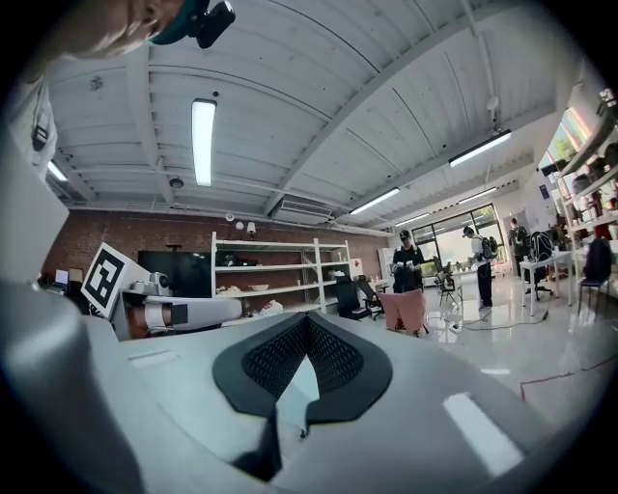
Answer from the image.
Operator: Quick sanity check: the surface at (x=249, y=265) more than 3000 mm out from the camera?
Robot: no
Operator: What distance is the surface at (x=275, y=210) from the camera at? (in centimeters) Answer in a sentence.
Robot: The depth of the surface at (x=275, y=210) is 303.9 cm.
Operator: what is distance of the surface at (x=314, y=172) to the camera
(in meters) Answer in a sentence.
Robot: The z-distance from the camera to the surface at (x=314, y=172) is 2.341 m.
